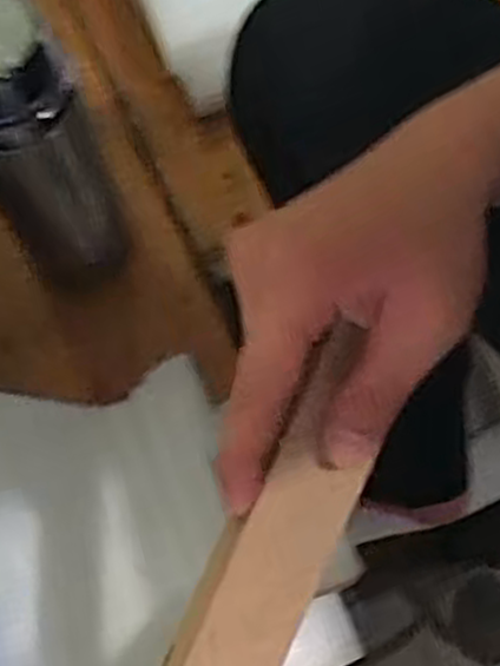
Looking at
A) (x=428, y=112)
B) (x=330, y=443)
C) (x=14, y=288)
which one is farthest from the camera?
(x=14, y=288)

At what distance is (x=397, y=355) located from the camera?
1.051 ft

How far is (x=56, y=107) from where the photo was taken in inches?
21.11

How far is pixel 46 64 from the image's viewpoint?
51.1 centimetres

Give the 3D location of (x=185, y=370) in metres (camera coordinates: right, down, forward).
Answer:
(-0.042, 0.025, 0.629)

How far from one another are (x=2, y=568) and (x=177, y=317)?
25.6 cm

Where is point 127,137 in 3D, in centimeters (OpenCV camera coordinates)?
(-9.3, -15.1, 73.7)

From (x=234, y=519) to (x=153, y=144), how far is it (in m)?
0.468

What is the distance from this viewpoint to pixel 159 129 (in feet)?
2.483

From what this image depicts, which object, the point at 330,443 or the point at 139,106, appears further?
the point at 139,106

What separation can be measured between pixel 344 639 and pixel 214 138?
1.430ft

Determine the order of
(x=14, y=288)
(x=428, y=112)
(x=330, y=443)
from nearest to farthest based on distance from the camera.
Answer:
(x=330, y=443)
(x=428, y=112)
(x=14, y=288)

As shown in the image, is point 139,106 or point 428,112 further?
point 139,106

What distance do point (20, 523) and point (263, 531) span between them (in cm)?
22.6

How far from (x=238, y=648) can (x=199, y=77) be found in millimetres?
495

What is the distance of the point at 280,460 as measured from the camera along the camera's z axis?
0.333m

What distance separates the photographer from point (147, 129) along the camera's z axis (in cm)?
75.2

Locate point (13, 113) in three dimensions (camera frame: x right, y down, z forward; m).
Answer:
(-0.128, -0.119, 0.524)

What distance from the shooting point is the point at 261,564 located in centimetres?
33.8

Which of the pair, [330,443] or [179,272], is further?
[179,272]

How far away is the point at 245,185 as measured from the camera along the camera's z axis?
0.755 metres

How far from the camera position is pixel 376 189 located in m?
0.326

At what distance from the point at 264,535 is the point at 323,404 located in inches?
2.02
